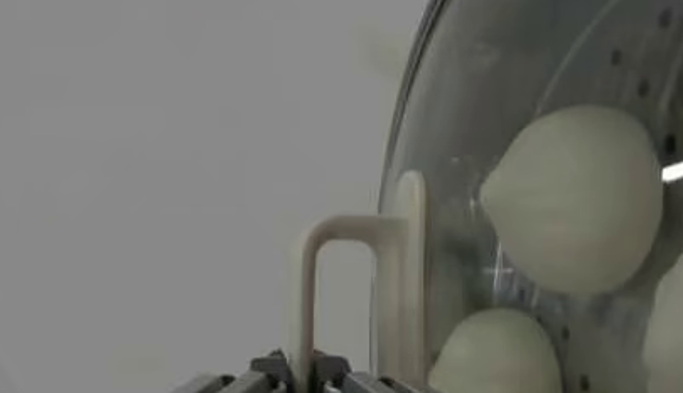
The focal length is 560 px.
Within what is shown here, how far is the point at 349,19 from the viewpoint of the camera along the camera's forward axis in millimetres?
629

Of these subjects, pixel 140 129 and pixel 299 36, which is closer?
pixel 140 129

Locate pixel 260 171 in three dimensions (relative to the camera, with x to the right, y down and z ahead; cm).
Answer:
(-8.2, -2.5, 55.5)

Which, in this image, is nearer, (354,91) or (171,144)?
(171,144)

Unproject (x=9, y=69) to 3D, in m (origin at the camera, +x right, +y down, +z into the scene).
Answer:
(-0.340, -0.130, 0.537)

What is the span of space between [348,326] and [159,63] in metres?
0.332

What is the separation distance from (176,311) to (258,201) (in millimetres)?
133

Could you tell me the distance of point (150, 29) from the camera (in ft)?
1.909

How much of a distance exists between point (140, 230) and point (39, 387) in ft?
0.546

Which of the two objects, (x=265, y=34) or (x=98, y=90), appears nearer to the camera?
(x=98, y=90)

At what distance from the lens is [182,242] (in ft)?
1.715

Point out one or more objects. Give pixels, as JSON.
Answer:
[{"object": "steamed baozi", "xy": [575, 196]}, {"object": "cover", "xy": [577, 100]}]

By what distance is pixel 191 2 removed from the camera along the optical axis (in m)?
0.601

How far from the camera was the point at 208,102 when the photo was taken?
56.7 centimetres

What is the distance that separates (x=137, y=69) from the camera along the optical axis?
0.564m

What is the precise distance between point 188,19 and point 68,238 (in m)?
0.266

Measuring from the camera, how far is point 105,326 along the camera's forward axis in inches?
19.04

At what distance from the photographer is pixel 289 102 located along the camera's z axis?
0.583 m
